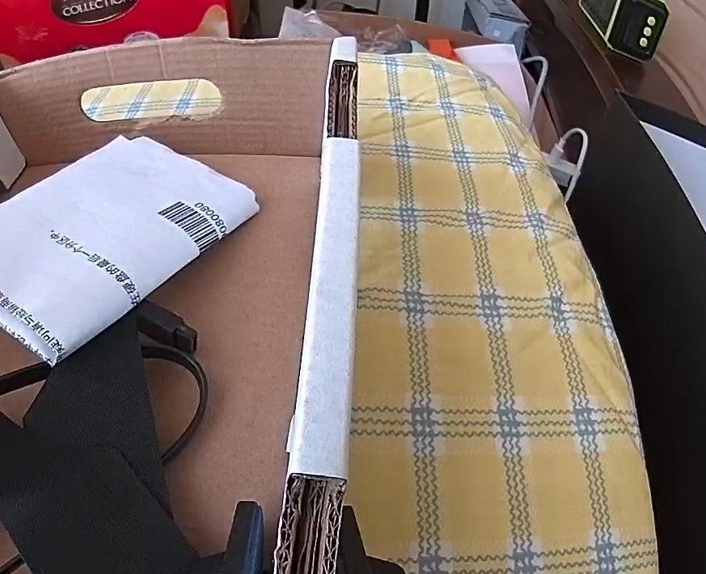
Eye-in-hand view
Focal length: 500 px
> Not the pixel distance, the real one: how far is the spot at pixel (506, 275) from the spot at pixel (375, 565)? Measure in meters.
0.135
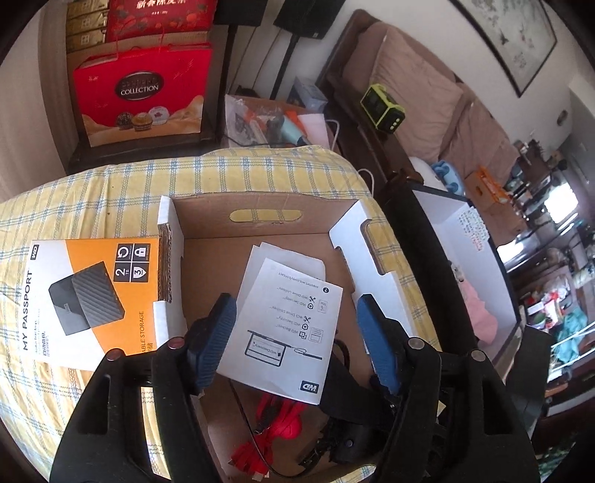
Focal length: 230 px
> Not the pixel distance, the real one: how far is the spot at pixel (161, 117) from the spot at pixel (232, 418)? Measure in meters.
0.606
